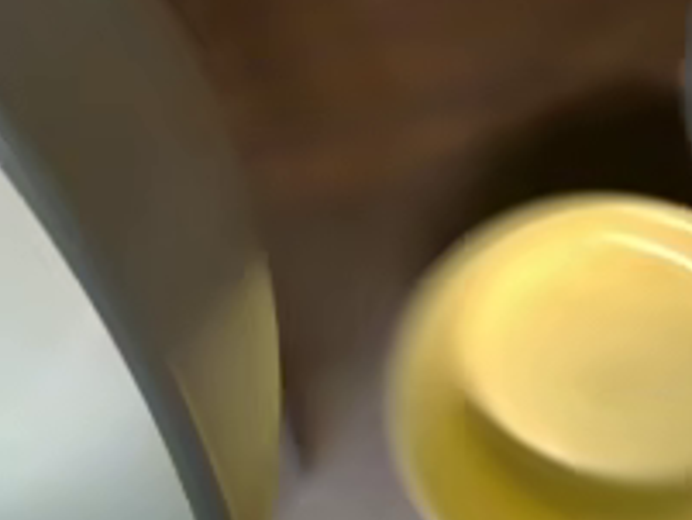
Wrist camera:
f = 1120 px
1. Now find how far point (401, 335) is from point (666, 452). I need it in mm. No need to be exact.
88
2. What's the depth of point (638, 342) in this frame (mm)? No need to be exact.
352
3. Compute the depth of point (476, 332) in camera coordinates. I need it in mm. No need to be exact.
355
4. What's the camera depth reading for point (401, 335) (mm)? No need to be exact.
370
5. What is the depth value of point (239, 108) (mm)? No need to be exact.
371
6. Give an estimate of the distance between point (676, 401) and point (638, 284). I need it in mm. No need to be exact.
38
